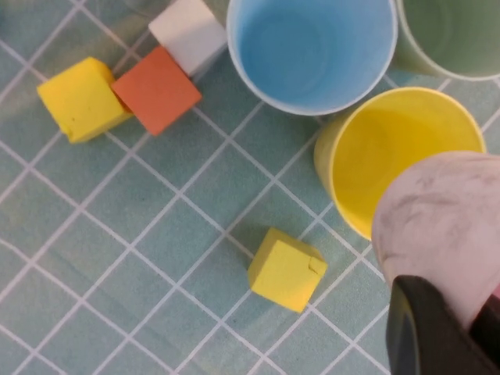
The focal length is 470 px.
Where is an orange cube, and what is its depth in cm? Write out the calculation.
Location: (155, 90)
Endpoints: (135, 65), (178, 117)
Size in the image = sqrt((178 - 135)^2 + (117 - 65)^2) = 67 px
Actual size ≈ 3.6 cm
Distance = focal length * actual size / size in the image = 470 * 3.6 / 67 = 25.3 cm
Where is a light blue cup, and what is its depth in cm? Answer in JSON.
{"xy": [312, 48], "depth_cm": 30.1}
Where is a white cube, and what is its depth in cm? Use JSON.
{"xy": [190, 33], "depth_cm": 26.8}
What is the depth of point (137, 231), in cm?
31.0
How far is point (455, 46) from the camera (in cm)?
28.6
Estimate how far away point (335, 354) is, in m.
0.33
